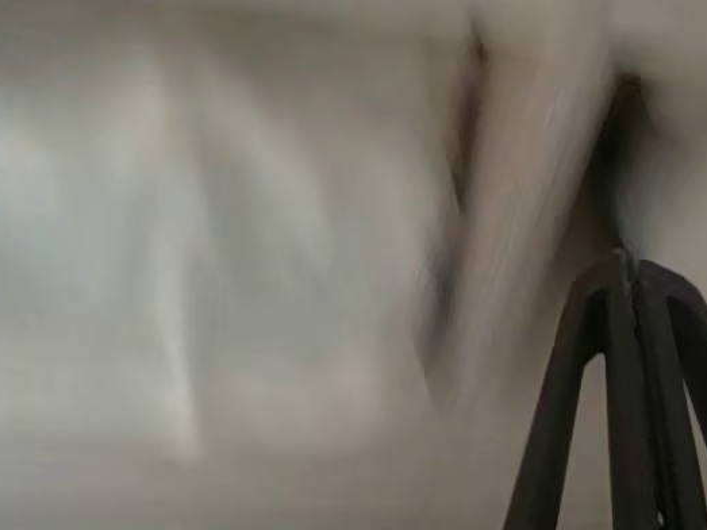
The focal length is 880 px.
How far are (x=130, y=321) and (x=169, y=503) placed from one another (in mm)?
307

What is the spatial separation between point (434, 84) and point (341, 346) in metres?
0.230

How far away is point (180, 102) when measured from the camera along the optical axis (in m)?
0.666

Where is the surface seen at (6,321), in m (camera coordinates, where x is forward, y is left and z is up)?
(0.766, 0.264, -0.046)

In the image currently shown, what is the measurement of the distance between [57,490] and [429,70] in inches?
22.43

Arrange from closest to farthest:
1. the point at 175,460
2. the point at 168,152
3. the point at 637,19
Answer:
the point at 637,19, the point at 168,152, the point at 175,460

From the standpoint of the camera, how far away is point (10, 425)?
0.790 m

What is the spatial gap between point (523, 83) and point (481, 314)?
0.706 ft

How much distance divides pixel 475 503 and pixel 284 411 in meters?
0.288

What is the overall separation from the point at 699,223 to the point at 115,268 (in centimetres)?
46.0

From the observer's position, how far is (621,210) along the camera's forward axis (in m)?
0.819

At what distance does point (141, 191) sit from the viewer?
69.4 cm

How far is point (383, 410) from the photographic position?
2.531ft

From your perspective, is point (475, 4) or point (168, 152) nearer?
point (475, 4)

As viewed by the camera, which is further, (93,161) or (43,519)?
(43,519)

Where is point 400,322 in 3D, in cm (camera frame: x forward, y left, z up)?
(75.8, -4.2, -4.8)

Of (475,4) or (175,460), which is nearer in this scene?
(475,4)

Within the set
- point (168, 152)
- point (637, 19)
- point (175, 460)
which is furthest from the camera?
point (175, 460)

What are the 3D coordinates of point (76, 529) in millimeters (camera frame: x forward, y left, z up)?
(1046, 297, -293)

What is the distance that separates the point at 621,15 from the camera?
1.440 ft

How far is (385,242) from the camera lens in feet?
2.418

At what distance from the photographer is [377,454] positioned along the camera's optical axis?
857 millimetres

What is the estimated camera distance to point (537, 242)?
57.8 cm
